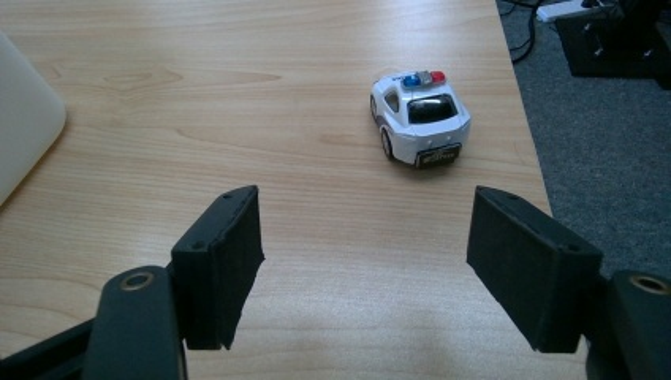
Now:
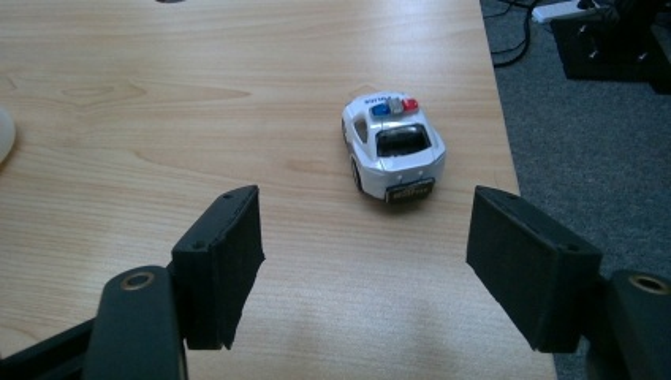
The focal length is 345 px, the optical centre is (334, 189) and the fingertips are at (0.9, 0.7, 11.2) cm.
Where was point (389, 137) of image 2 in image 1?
[418, 107]
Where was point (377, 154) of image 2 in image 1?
[408, 121]
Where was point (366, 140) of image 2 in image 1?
[397, 109]
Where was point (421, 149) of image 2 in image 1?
[449, 117]
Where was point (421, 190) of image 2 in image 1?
[448, 155]
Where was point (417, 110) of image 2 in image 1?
[444, 81]
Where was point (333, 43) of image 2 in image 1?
[355, 31]
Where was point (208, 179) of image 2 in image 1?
[246, 152]
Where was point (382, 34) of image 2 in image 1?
[401, 22]
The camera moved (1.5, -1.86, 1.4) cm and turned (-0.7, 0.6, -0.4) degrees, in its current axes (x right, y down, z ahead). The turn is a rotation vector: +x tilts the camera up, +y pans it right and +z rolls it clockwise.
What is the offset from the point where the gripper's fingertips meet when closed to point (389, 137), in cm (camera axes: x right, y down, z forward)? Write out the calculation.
In image 1: (418, 107)
Lens distortion: small
Corrected for the turn = (418, 107) rotated by (0.7, -0.6, 0.4) degrees = (415, 103)
Disparity in y = 103 - 137 = -34 px
Pixels from centre = 103 - 189 = -86 px
Depth = (focal length * move down - pixels from centre * move ahead) / disparity = (345 * (-1.86) - (-86) * 1.4) / (-34) = (-641.7 - (-120.4)) / (-34) = -521.3 / (-34) = 15.3 cm
Right of the camera = (x - centre x) * depth / focal length = (389 - 334) * 15.3 / 345 = 2.4 cm
Down from the camera = (y - centre y) * depth / focal length = (137 - 189) * 15.3 / 345 = -2.3 cm
Offset = (right, down, depth) - fingertips = (2.4, -2.3, 15.3) - (0.9, 0.7, 11.2) = (1.5, -3.0, 4.1) cm
Between the fingers? no
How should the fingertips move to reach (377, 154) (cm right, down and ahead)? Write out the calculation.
In image 1: (408, 121)
Lens distortion: small
Corrected for the turn = (408, 121) rotated by (0.7, -0.6, 0.4) degrees = (405, 117)
Disparity in y = 117 - 154 = -37 px
Pixels from centre = 117 - 189 = -72 px
Depth = (focal length * move down - pixels from centre * move ahead) / disparity = (345 * (-1.86) - (-72) * 1.4) / (-37) = (-641.7 - (-100.8)) / (-37) = -540.9 / (-37) = 14.6 cm
Right of the camera = (x - centre x) * depth / focal length = (377 - 334) * 14.6 / 345 = 1.8 cm
Down from the camera = (y - centre y) * depth / focal length = (154 - 189) * 14.6 / 345 = -1.5 cm
Offset = (right, down, depth) - fingertips = (1.8, -1.5, 14.6) - (0.9, 0.7, 11.2) = (0.9, -2.2, 3.4) cm
Between the fingers? no
